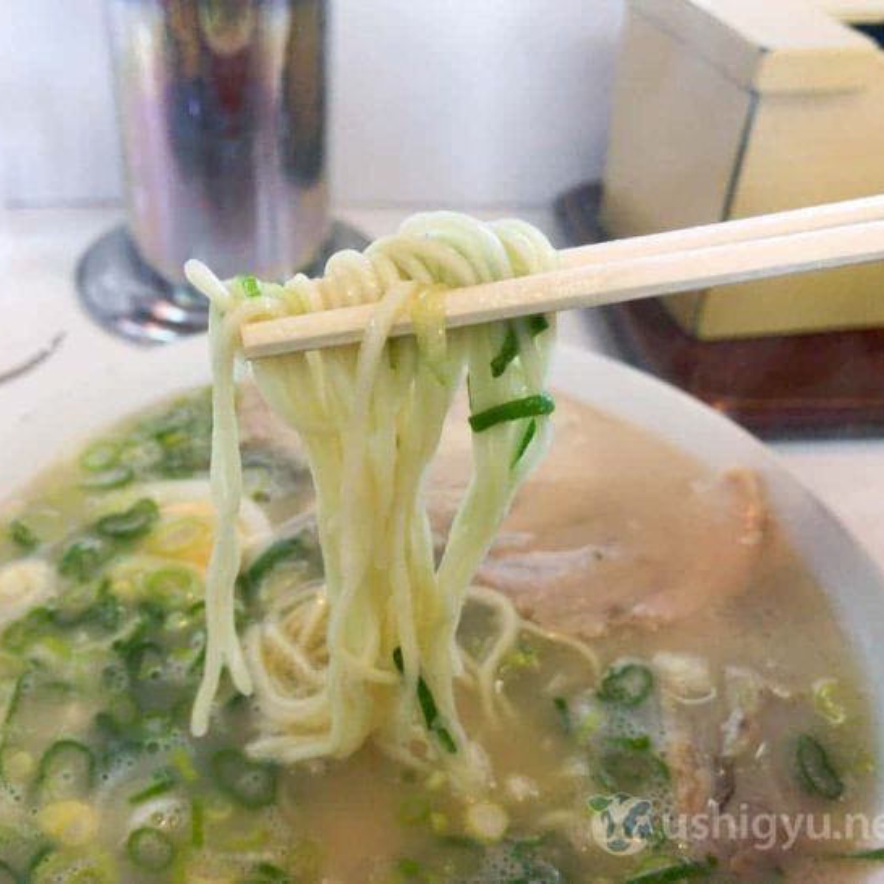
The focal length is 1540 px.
how wide would u say the noodle hanging down at (378,494) is
Options: 4 inches | 2 inches
Answer: 2 inches
I'm curious how long the sliced green onion at (428,706) is.
Answer: 1 inch
